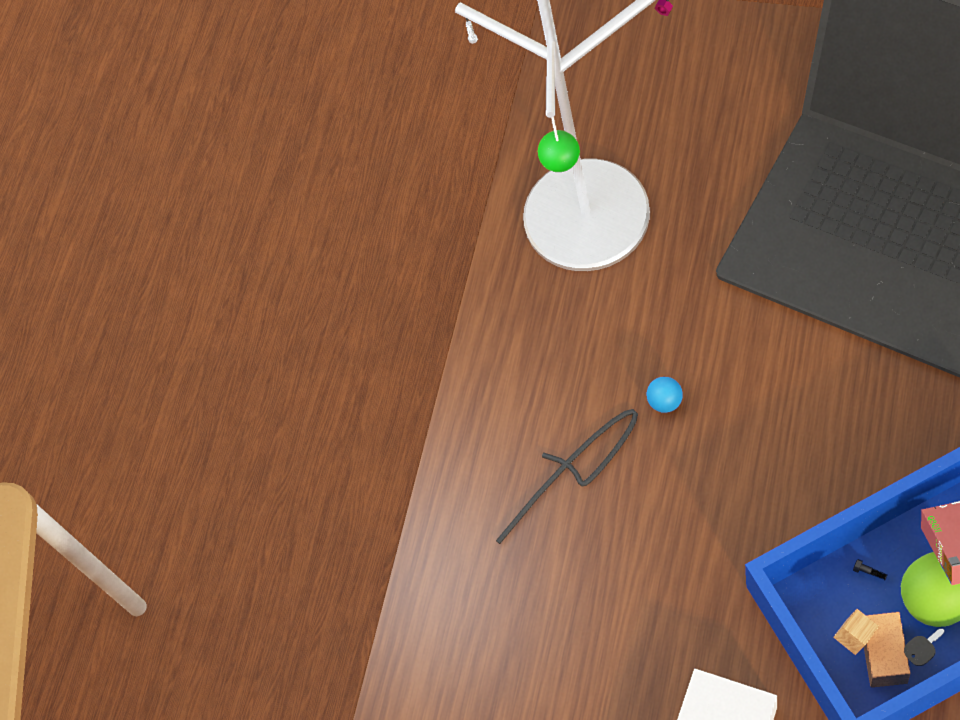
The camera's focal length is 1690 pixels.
Q: Camera distance of the key at 922,648? Round it.
A: 1.7 metres.
Q: I'm checking: the bolt at 868,570 further than 0.8 metres from the camera? True or false?
A: True.
Q: Looking at this photo, is the surface at 127,218 or the box at 887,652 farther from where the picture was taken?
A: The surface at 127,218.
Q: How far is the surface at 898,254 from where the picture was taken? Round it.
A: 1.9 metres.
Q: Let me know the depth of the surface at 358,90. Round it.
A: 2.9 metres.
Q: Report the depth value at the surface at 525,285. Round it.
A: 2.0 metres.
Q: Tell me the distance from the camera to the surface at 336,382. Round it.
A: 2.7 metres.
Q: Given 1 metre, is the surface at 120,325 nearer the camera than that? True or false?
A: False.
